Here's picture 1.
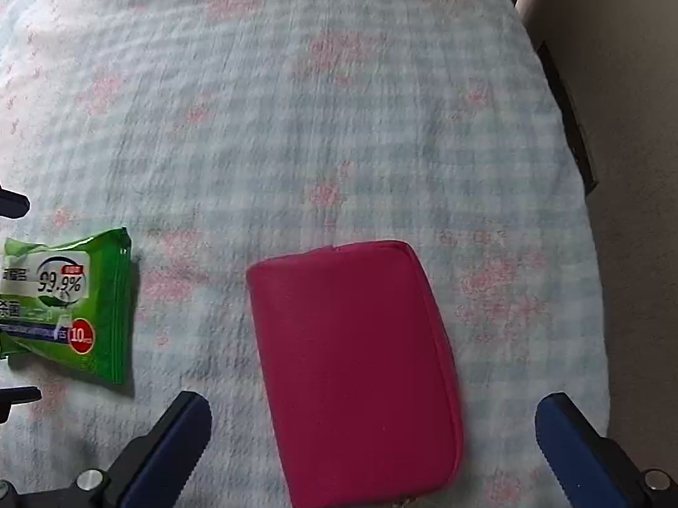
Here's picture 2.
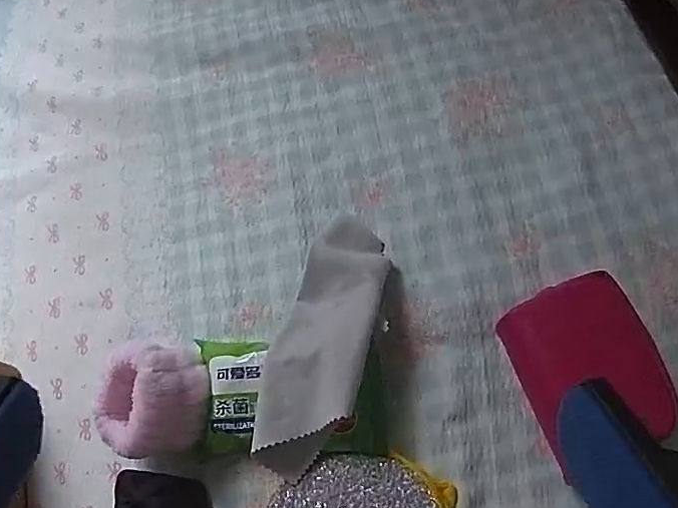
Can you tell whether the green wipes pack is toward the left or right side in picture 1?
Left.
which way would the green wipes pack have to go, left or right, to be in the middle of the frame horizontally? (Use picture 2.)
Right.
